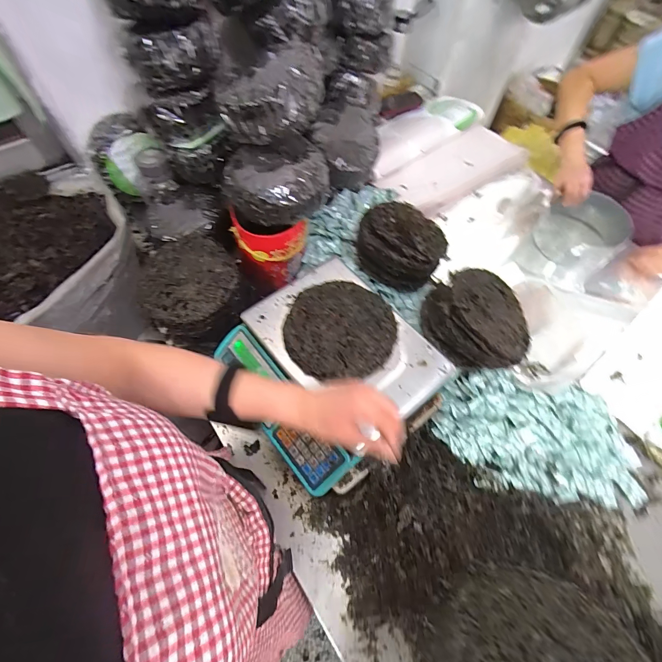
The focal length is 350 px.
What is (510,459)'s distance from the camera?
659 millimetres

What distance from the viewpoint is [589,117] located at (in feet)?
5.842

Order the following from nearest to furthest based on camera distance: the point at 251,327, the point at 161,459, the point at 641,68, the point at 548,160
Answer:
the point at 161,459 → the point at 251,327 → the point at 641,68 → the point at 548,160

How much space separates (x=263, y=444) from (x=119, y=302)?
413mm

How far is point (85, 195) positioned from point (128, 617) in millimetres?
952

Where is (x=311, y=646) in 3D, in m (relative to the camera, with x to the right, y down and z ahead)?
(-0.059, 0.972, 1.065)

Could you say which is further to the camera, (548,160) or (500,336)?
(548,160)

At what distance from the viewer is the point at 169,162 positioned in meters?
0.858

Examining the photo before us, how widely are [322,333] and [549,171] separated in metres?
1.259

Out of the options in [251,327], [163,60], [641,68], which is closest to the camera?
[251,327]

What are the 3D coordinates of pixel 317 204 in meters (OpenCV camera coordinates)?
(-0.026, -0.249, 0.680)

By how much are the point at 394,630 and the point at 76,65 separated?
124.7cm

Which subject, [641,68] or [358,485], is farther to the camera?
[641,68]

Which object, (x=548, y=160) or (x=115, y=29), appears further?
(x=548, y=160)

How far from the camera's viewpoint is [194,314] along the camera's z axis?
67.4cm

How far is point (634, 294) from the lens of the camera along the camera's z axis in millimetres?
857

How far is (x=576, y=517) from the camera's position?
631 mm

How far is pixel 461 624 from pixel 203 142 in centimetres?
97.8

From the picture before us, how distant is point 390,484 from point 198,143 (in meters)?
0.846

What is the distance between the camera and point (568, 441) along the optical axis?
0.654 meters

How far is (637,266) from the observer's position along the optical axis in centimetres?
89.6

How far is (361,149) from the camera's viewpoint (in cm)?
85.2

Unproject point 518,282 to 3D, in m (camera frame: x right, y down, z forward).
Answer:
(0.480, -0.123, 0.884)
